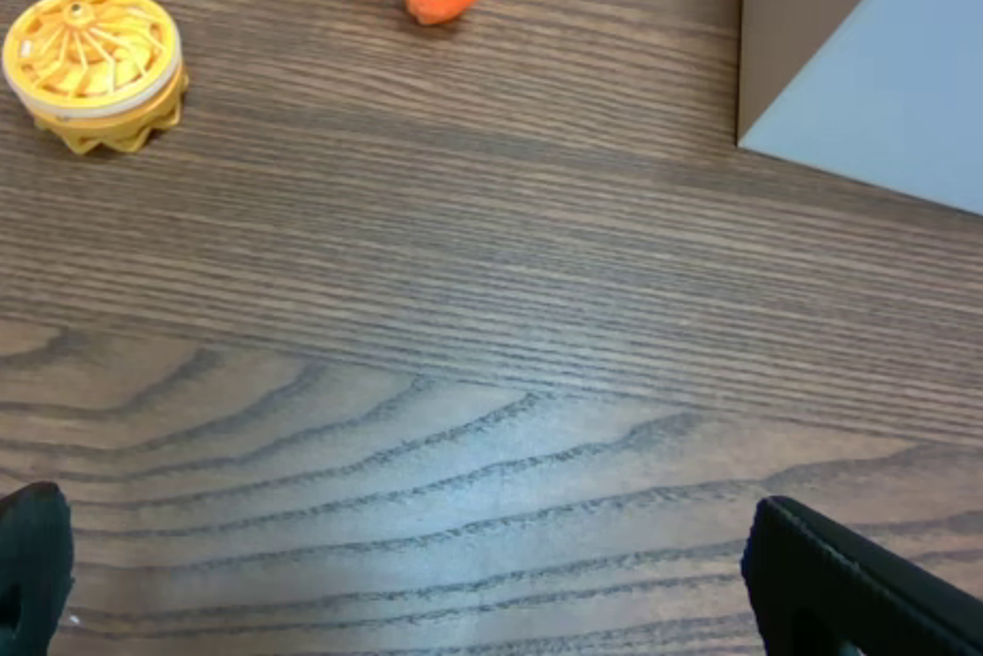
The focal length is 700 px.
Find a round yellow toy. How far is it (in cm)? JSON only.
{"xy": [95, 69], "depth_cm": 20.2}
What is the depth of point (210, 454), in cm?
18.3
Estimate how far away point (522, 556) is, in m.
0.180
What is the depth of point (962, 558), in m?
0.194
